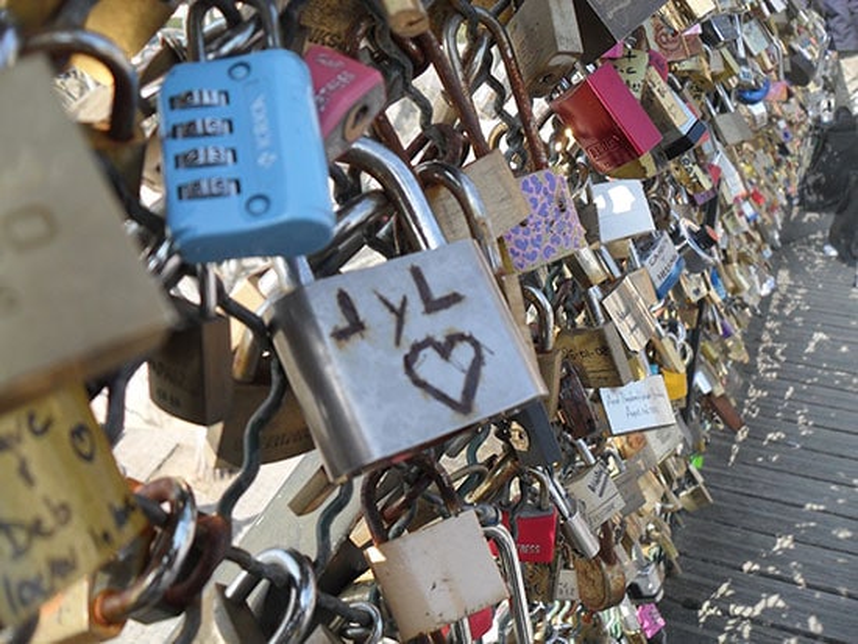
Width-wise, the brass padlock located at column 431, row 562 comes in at 3.7 cm.
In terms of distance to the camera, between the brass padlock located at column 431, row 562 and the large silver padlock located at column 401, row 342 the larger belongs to the brass padlock.
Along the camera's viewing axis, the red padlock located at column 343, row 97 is 37.1 cm out.
